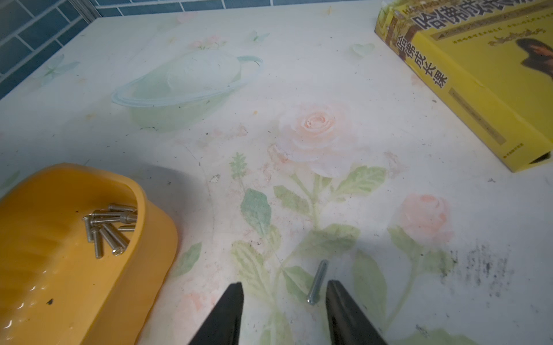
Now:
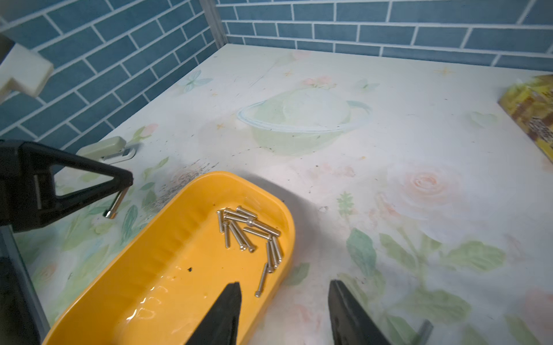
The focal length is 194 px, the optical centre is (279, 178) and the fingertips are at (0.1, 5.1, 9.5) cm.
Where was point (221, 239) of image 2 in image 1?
[91, 250]
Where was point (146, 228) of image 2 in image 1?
out of view
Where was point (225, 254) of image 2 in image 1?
[97, 267]
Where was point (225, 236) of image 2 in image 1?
[95, 245]
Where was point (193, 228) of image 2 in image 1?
[49, 250]
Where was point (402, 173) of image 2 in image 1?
[293, 119]
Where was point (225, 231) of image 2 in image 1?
[95, 239]
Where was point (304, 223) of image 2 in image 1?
[193, 200]
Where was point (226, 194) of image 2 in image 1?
[90, 194]
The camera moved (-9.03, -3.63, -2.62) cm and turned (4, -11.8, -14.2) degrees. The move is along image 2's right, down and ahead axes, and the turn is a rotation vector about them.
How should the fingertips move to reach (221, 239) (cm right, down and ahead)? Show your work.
Same point in image 1: (91, 250)
Lens distortion: small
Corrected for the turn = (91, 250) rotated by (-4, 11.8, 14.2) degrees = (143, 215)
Disparity in x = 143 − 221 = -78 px
Pixels from centre = 143 − 279 = -136 px
Depth = (focal length × move right − pixels from centre × move ahead) ÷ disparity = (194 × (-9.03) − (-136) × (-2.62)) ÷ (-78) = (-1751.82 − 356.32) ÷ (-78) = -2108.14 ÷ (-78) = 27.0 cm
Right of the camera ≈ -8.1 cm
Down from the camera ≈ 7.9 cm
Offset = (right, down, depth) − fingertips = (-8.1, 7.9, 27.0) − (0.1, 5.1, 9.5) = (-8.2, 2.8, 17.5) cm
Is that point where the fingertips would close? no
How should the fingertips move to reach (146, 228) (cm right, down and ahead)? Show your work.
Same point in image 1: out of view, so can't triangulate
Depth ≈ 23.0 cm
Right of the camera ≈ -15.8 cm
Down from the camera ≈ 5.5 cm
Offset = (right, down, depth) − fingertips = (-15.8, 5.5, 23.0) − (0.1, 5.1, 9.5) = (-15.9, 0.4, 13.5) cm
Is that point where the fingertips would close? no
